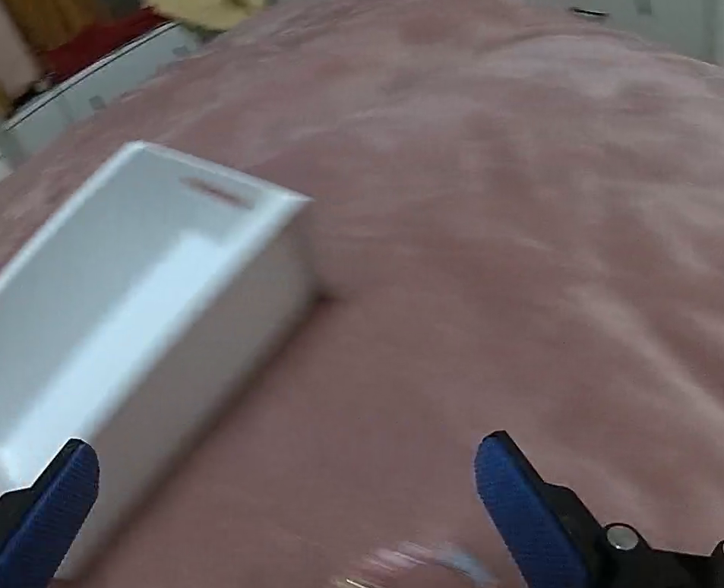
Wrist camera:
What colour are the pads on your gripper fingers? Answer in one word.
Blue
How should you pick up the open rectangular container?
Grip one rim and lift gently.
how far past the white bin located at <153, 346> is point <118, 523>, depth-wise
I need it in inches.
1.3
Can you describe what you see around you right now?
I see an open white rectangular container resting on a soft, pinkish fabric surface. A small, blurry, colourful object lies near my gripper, and pale furniture with drawers or cupboards is visible in the background.
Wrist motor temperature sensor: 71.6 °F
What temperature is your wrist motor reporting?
71.6 °F
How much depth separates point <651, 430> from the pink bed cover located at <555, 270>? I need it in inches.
3.4
